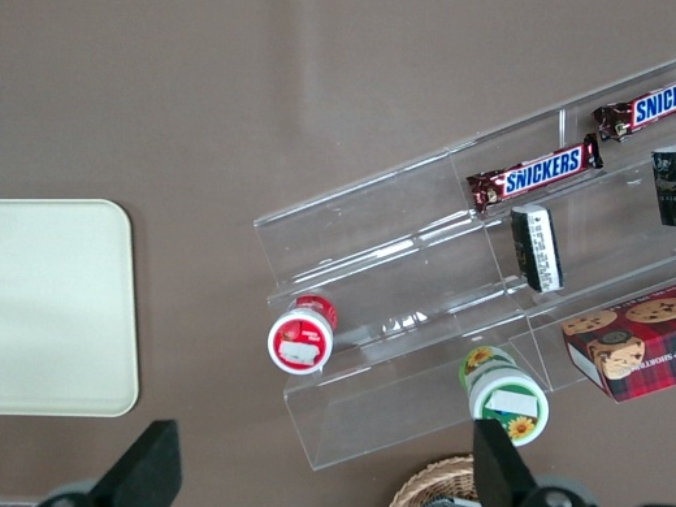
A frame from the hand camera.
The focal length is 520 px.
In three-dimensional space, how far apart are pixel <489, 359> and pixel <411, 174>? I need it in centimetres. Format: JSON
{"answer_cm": 24.2}
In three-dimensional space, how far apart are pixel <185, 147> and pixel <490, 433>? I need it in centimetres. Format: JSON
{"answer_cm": 52.8}
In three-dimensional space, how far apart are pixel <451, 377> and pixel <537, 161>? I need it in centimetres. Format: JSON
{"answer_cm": 23.4}
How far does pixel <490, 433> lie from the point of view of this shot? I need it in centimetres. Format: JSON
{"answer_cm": 12.8}
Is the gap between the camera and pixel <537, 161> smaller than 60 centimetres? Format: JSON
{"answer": true}
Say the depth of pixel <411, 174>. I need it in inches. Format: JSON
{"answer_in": 22.2}
